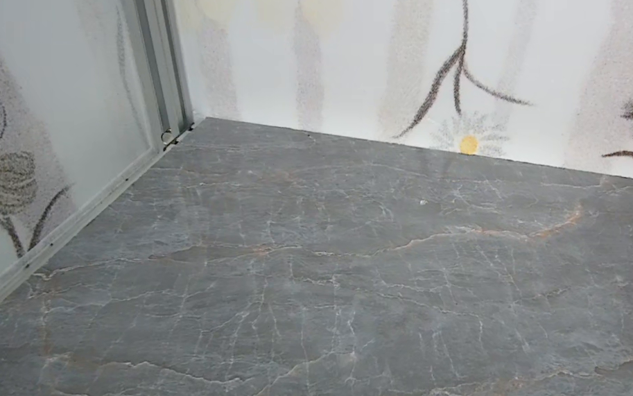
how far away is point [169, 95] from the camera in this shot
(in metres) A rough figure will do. 0.52 m
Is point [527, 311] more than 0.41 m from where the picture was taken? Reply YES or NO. NO
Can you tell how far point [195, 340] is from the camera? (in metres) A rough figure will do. 0.26 m
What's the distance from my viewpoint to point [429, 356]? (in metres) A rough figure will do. 0.25 m
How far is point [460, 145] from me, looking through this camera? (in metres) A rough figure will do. 0.47 m
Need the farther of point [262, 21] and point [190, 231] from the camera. point [262, 21]
